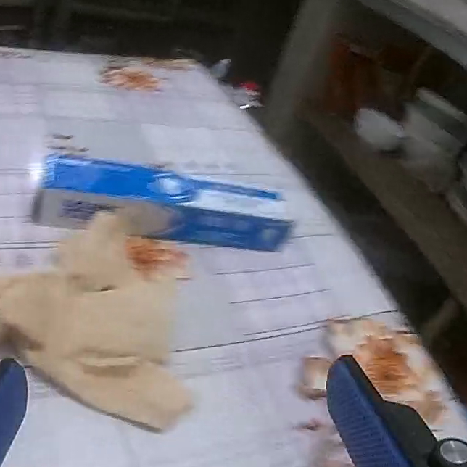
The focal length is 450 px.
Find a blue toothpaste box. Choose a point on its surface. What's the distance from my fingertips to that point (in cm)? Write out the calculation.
Where the fingertips would meet: pixel (177, 366), depth ~ 13.1 cm
Blue toothpaste box: pixel (162, 204), depth ~ 32.8 cm
Forward = object depth - fingertip depth = 32.8 - 13.1 = 19.7 cm
Right of the fingertips ~ -1.2 cm
Down from the fingertips ~ -6.8 cm
Total distance = sqrt(forward**2 + right**2 + down**2) = sqrt(19.7**2 + (-1.2)**2 + (-6.8)**2) = 20.9 cm
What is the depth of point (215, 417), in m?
0.248
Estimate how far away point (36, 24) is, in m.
1.268
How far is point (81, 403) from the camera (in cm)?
23.1
